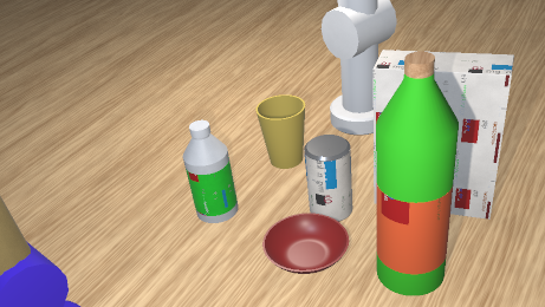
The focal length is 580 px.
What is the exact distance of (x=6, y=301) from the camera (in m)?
0.612

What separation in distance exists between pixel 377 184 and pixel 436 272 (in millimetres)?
145

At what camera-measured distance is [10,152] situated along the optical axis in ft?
3.847

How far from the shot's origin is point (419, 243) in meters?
0.697

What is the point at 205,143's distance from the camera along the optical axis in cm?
85.3

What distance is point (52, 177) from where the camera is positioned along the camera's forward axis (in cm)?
107.8

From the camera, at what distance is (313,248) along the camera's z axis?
836 millimetres

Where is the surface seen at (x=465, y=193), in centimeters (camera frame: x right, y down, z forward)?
(27.5, 5.8, 84.2)

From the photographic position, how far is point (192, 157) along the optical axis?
2.814ft

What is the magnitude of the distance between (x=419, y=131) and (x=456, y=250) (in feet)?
0.872

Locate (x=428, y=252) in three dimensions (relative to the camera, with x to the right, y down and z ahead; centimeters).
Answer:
(18.9, 12.0, 70.7)

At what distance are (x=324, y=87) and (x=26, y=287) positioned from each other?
78.0cm

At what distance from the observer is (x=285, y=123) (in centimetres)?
95.3

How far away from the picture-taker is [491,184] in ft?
2.689

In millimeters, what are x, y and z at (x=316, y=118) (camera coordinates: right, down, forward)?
(85, -66, 1145)
